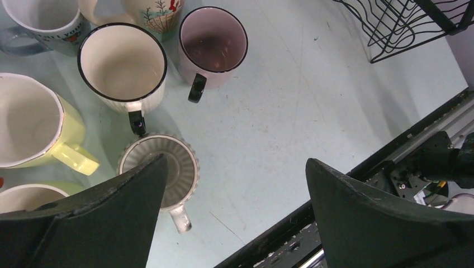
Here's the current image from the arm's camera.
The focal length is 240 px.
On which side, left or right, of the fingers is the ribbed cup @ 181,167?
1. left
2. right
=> 1. left
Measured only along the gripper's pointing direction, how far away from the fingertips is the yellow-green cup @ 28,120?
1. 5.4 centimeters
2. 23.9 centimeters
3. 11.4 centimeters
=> 3. 11.4 centimeters
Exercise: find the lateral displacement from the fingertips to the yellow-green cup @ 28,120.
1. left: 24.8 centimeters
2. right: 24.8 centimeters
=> 1. left: 24.8 centimeters
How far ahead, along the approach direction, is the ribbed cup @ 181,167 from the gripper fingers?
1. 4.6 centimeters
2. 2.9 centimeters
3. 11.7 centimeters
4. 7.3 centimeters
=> 4. 7.3 centimeters
